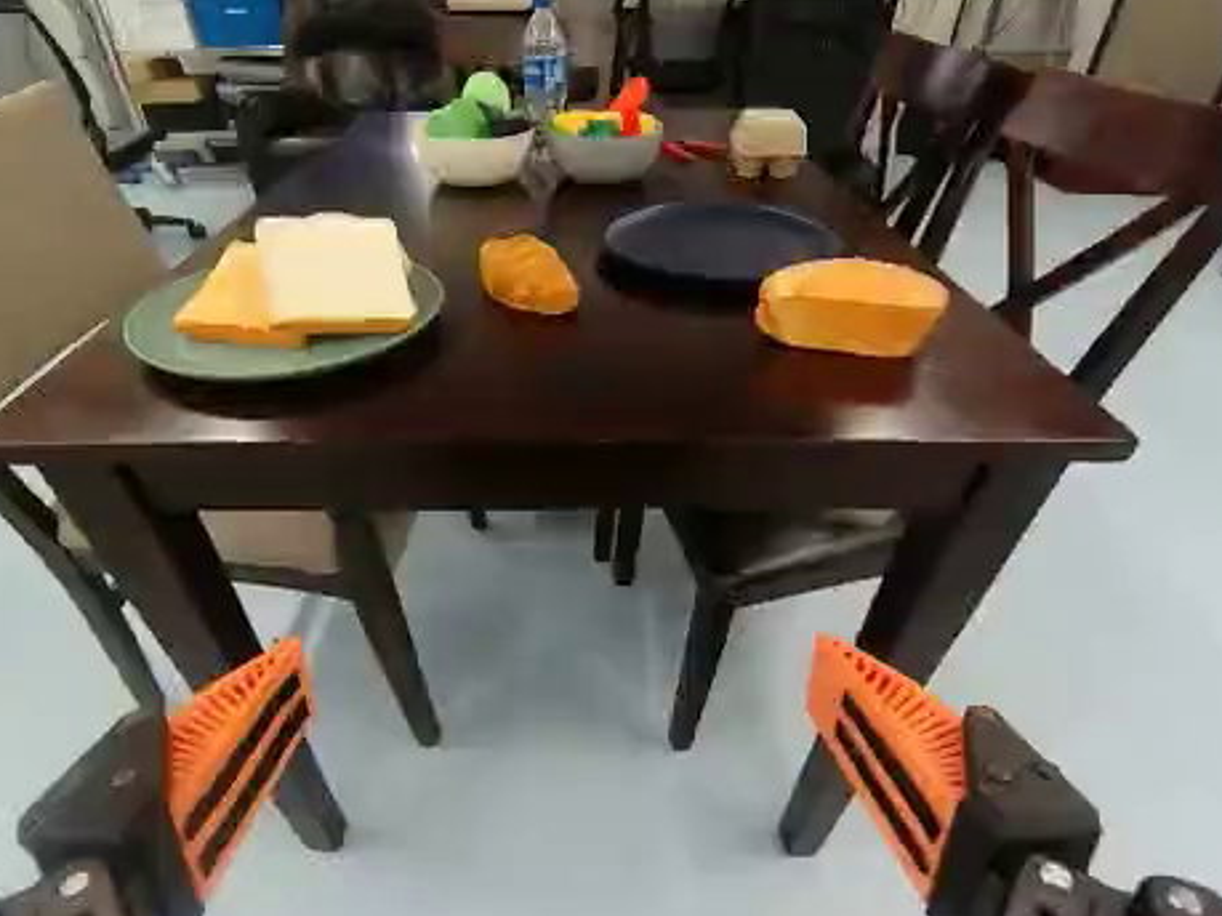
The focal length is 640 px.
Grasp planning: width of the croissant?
8.6 cm
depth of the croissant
55.5 cm
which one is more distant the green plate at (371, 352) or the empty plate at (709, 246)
the empty plate
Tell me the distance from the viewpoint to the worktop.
45.9 cm
